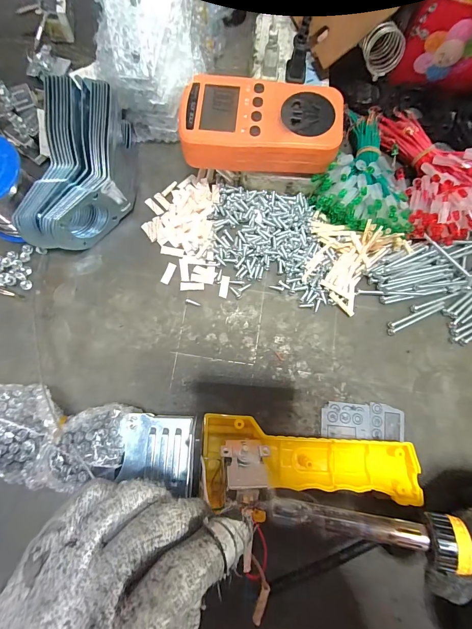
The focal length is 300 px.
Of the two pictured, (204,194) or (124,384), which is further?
(204,194)

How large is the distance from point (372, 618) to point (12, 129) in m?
0.492

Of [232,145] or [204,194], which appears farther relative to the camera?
[204,194]

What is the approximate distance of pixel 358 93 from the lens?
313mm

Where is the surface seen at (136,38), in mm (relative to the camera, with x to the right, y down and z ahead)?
(-76, -211, 232)

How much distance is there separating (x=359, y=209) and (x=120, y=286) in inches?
8.79

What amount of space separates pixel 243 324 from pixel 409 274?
0.508ft

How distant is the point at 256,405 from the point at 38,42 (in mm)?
398

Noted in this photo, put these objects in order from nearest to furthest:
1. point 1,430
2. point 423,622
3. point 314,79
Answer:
point 1,430
point 423,622
point 314,79

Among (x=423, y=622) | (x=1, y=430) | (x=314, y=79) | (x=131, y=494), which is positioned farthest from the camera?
(x=314, y=79)

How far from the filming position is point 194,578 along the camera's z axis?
4.75 inches

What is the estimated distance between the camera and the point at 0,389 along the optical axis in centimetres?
20.9

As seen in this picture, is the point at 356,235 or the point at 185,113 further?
the point at 356,235

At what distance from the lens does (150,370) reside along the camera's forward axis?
0.840 ft

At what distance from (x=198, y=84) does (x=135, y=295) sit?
18.1cm

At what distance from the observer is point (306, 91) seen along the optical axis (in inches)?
9.65

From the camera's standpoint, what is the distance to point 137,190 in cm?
29.4

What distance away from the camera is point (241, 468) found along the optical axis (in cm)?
21.1

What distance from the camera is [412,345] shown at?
0.885 ft

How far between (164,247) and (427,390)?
0.265 meters

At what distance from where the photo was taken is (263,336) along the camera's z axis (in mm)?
268

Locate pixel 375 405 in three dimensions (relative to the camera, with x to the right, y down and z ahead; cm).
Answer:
(11.8, 7.8, 25.6)

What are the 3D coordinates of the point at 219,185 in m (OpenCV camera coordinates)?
(-0.016, -0.124, 0.290)
